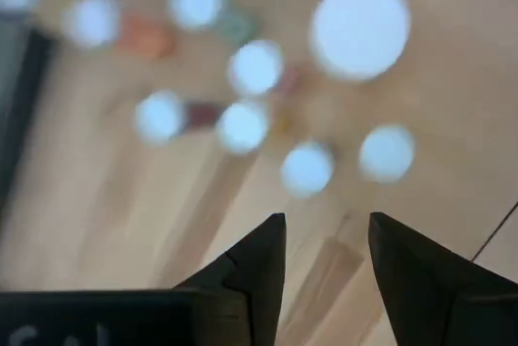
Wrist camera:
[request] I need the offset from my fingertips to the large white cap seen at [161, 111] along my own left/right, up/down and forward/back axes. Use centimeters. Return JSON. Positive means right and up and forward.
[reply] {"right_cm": -8.9, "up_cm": 2.7, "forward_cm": 8.6}
